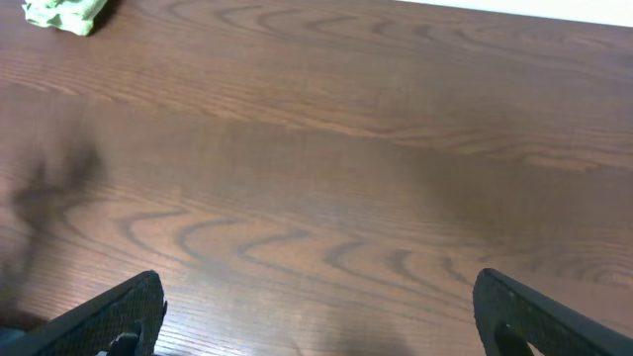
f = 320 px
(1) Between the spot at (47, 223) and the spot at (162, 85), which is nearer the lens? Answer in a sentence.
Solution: Of the two, the spot at (162, 85) and the spot at (47, 223), the one nearest the camera is the spot at (47, 223).
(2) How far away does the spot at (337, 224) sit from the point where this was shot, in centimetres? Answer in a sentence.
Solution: Relative to the camera, the spot at (337, 224) sits at a depth of 50 cm.
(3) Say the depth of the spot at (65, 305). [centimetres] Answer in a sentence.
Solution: The spot at (65, 305) has a depth from the camera of 46 cm.
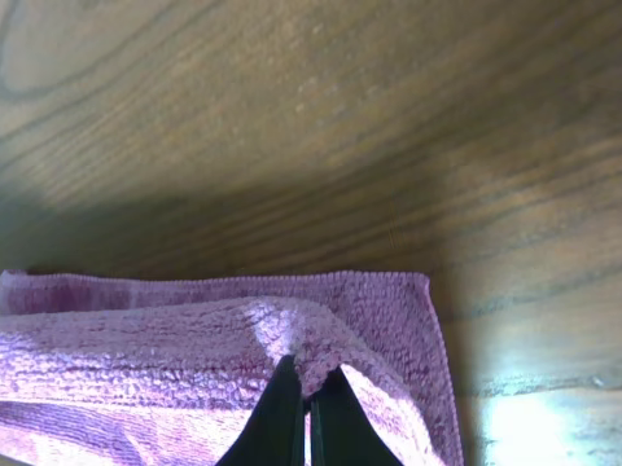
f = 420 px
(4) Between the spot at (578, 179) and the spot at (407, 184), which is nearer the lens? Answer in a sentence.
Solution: Of the two, the spot at (407, 184) and the spot at (578, 179), the one nearest the camera is the spot at (578, 179).
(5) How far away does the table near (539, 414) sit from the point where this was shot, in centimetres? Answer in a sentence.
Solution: Relative to the camera, the table near (539, 414) sits at a depth of 14 cm.
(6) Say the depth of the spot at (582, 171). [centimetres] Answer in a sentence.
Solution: The spot at (582, 171) has a depth from the camera of 13 cm.
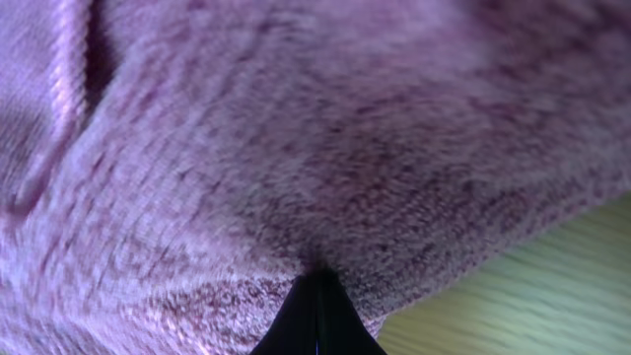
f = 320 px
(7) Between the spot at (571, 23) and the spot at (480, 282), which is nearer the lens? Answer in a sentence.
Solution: Of the two, the spot at (480, 282) and the spot at (571, 23), the one nearest the camera is the spot at (571, 23).
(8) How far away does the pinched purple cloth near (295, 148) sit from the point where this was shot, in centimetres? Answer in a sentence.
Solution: Relative to the camera, the pinched purple cloth near (295, 148) sits at a depth of 8 cm.
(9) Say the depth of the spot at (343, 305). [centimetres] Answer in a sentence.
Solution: The spot at (343, 305) has a depth from the camera of 7 cm.
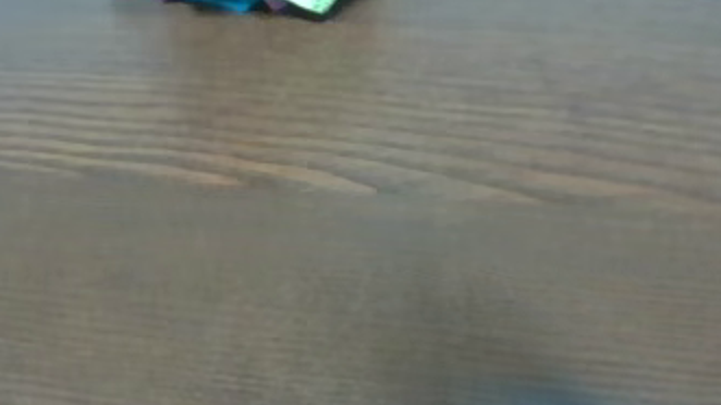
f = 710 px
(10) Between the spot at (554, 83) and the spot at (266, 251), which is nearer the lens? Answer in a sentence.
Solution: Of the two, the spot at (266, 251) and the spot at (554, 83), the one nearest the camera is the spot at (266, 251).
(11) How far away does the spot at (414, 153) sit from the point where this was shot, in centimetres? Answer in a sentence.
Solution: Relative to the camera, the spot at (414, 153) sits at a depth of 34 cm.
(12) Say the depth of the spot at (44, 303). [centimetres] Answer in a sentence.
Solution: The spot at (44, 303) has a depth from the camera of 28 cm.
